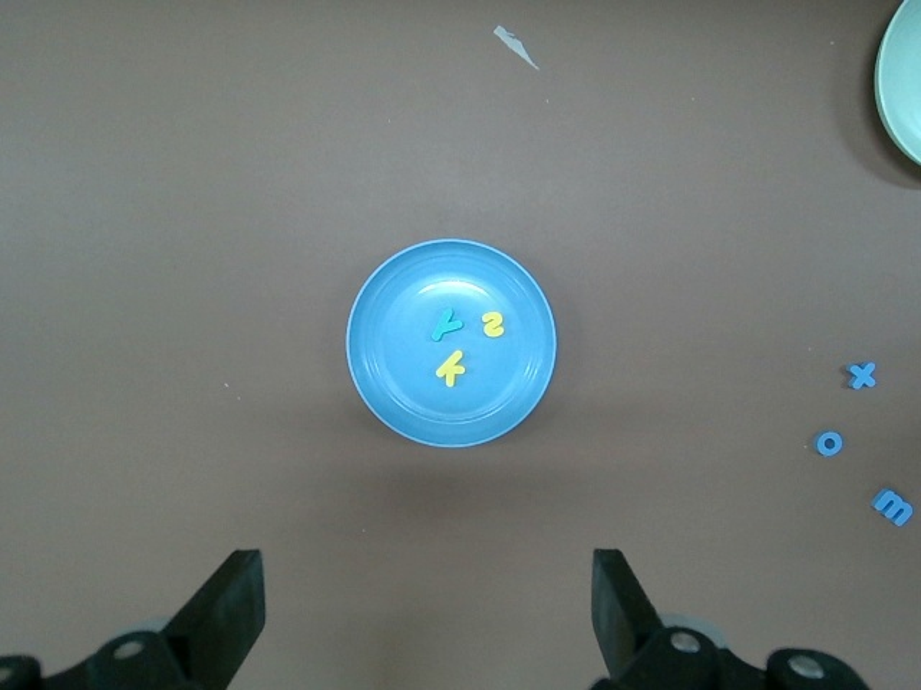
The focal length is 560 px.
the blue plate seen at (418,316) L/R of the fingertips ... Left.
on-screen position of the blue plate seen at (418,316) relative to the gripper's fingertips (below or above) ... Above.
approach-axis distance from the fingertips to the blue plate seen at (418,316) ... 15 in.
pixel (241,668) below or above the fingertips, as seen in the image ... Below.
